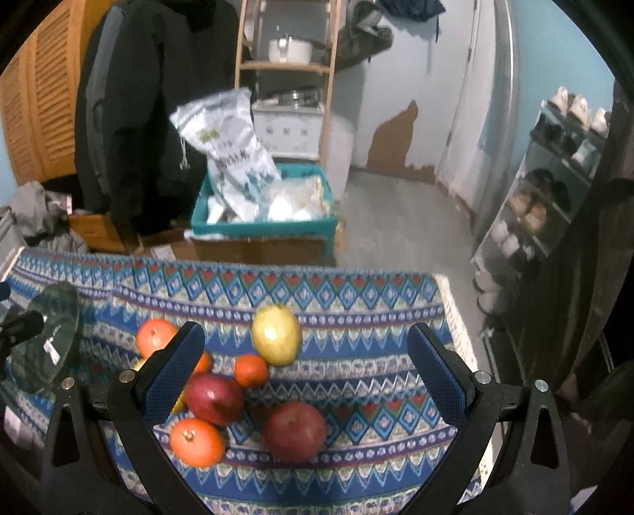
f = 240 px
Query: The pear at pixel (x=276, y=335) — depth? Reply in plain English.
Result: Estimated at 0.285 m.
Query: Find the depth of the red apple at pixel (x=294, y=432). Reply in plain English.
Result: 0.206 m or so.
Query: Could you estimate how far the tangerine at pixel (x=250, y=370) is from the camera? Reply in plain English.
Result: I'd say 0.270 m.
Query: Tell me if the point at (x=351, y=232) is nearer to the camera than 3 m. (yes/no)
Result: Yes
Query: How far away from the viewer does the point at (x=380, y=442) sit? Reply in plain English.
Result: Its depth is about 0.237 m.
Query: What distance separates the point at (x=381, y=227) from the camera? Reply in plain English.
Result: Looks like 1.190 m.
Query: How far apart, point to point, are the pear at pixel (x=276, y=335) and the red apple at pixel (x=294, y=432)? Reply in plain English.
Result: Approximately 0.119 m.
